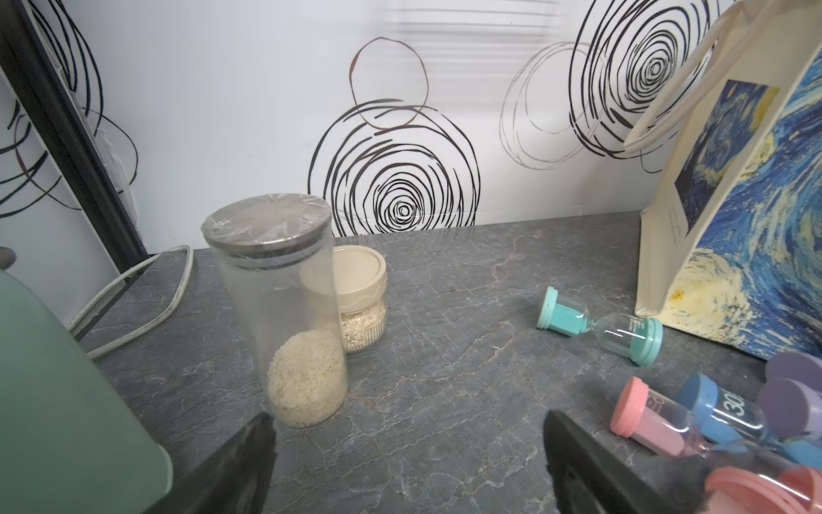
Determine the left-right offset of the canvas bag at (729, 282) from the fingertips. Right 33.3 cm.
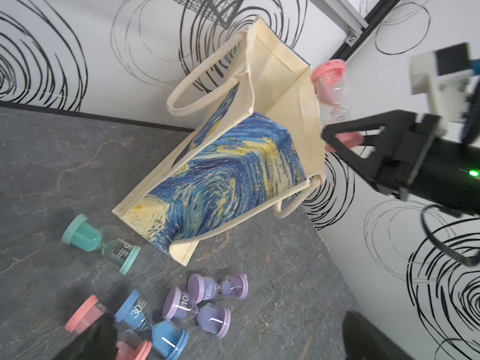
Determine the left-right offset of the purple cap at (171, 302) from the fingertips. Left 8.3 cm.
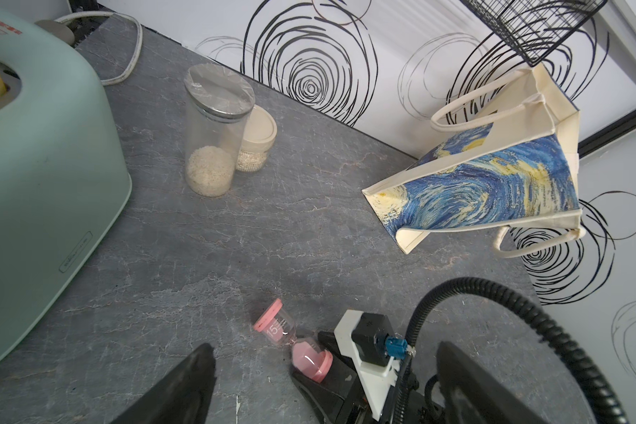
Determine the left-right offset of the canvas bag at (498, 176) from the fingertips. Right 27.5 cm.
